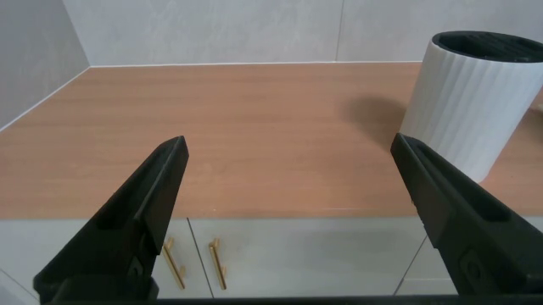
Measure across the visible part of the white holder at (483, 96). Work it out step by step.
Physical size ≈ 14.5 cm
Edge pixels: (423, 59), (520, 119)
Size in pixels = √((520 − 423)² + (119 − 59)²) = 114 px
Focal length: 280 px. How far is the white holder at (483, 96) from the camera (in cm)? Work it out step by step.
Distance from the camera = focal length × physical size / size in pixels = 280 × 14.5 / 114 = 35.6 cm
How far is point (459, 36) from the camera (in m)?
0.39
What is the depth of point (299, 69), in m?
0.82
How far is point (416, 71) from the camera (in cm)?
79.5
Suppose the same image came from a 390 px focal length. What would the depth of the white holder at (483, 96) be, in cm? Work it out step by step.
Distance from the camera = focal length × physical size / size in pixels = 390 × 14.5 / 114 = 49.6 cm
